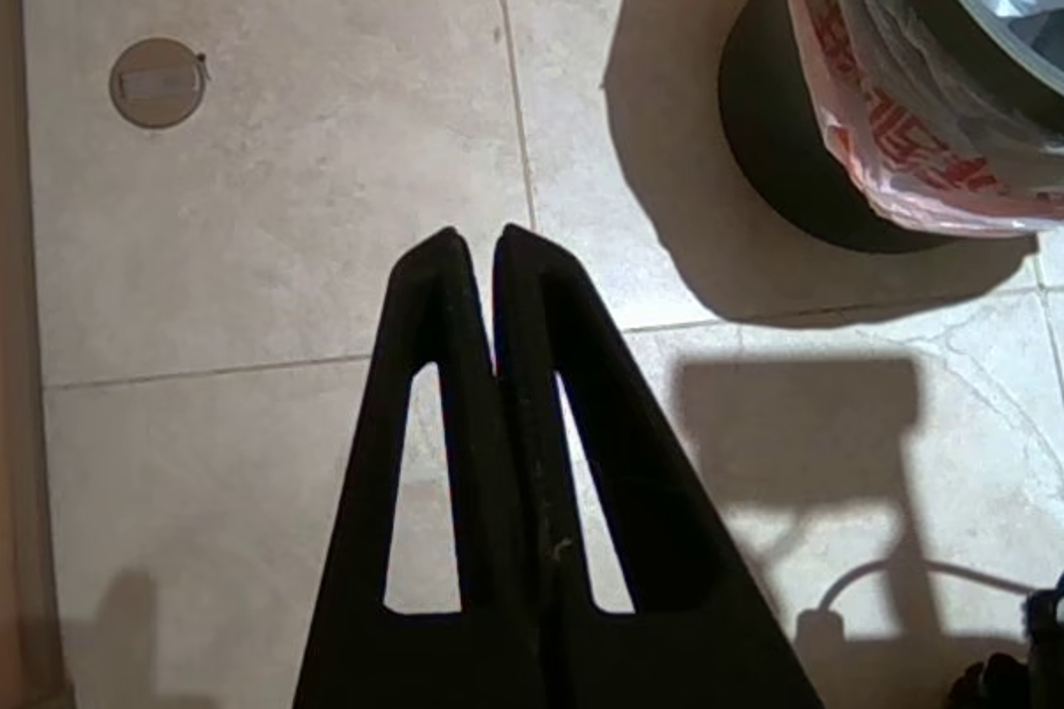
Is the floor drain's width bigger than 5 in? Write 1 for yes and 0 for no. 0
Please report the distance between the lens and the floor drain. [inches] Somewhere near 28 in.
